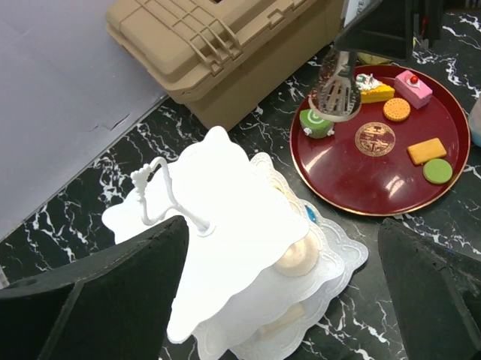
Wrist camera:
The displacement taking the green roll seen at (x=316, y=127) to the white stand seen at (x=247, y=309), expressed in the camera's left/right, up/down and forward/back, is 3.8 inches to the left, 9.5 inches down and 8.3 inches back.
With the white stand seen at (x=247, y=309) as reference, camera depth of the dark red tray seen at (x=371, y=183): farther.
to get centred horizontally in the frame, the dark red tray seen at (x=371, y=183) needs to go left.
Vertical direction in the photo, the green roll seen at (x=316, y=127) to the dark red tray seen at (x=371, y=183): down.
